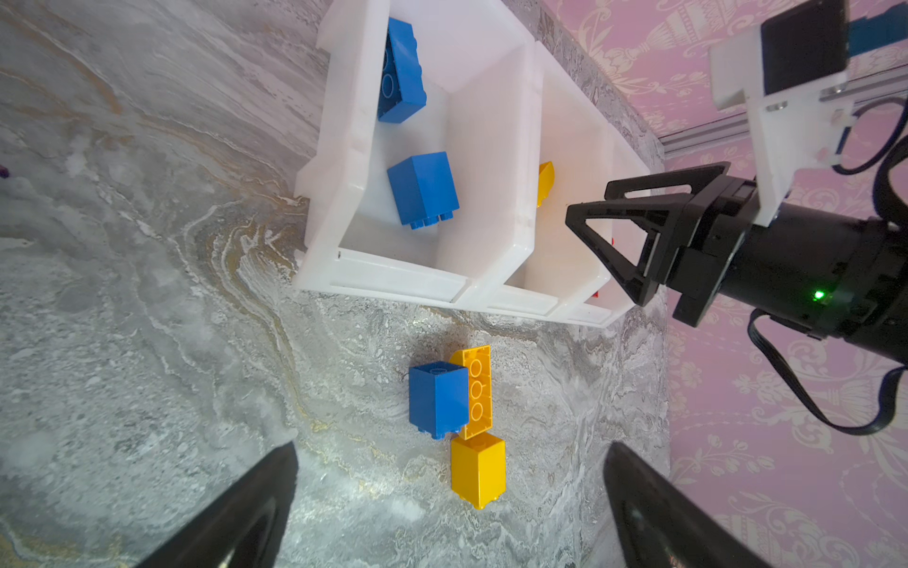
Q1. With scissors working down from the picture's top, which of the blue lego at column 440, row 415 or the blue brick at column 402, row 97 do they reach first?
A1. the blue brick

Q2. If this image loads line by line from the bottom up, which of the yellow lego at column 477, row 454 or the blue brick at column 402, row 97 appears on screen first?
A2. the yellow lego

